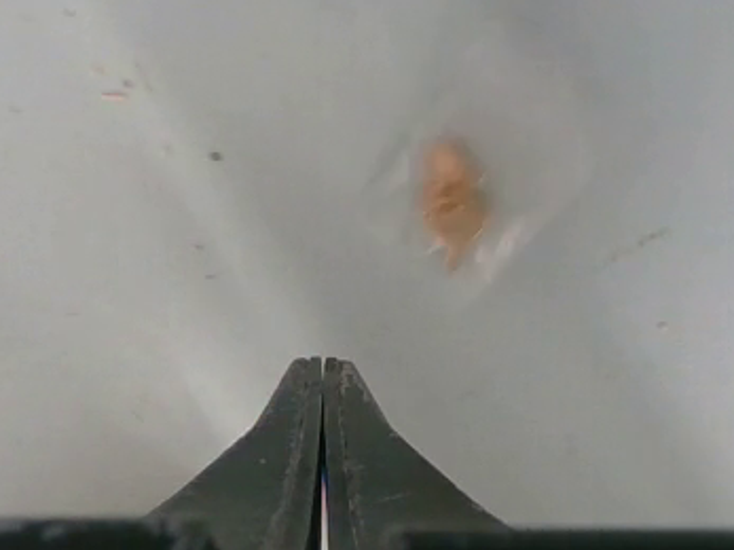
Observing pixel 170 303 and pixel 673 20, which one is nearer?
pixel 673 20

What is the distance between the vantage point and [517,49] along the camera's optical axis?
7.40 inches

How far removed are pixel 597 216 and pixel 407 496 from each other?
123 mm

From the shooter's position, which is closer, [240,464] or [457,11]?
[240,464]

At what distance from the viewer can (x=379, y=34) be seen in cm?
20.1

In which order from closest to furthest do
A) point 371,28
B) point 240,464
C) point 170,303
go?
point 240,464, point 371,28, point 170,303

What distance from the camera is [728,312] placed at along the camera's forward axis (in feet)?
0.606

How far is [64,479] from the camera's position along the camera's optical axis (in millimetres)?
311

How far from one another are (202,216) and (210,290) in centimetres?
2.3

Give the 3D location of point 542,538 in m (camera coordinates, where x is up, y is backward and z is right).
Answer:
(-0.011, -0.034, 0.007)

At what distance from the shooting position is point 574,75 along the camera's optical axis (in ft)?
0.604

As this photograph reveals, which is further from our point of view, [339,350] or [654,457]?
[339,350]

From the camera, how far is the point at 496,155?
19.8 centimetres

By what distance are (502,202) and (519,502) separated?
8.3cm

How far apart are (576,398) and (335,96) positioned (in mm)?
97

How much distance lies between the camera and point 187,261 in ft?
0.820

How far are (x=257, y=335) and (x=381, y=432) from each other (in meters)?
0.146

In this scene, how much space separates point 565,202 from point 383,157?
4.7 centimetres

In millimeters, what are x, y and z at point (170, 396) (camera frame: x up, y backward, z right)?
(-40, -271, -65)

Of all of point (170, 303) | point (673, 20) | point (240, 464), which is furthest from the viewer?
point (170, 303)

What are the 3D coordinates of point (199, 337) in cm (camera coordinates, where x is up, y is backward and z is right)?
(-2.0, -25.7, -5.2)

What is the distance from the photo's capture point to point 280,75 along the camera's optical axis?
0.711 feet

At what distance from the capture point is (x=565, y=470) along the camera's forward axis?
0.215 m
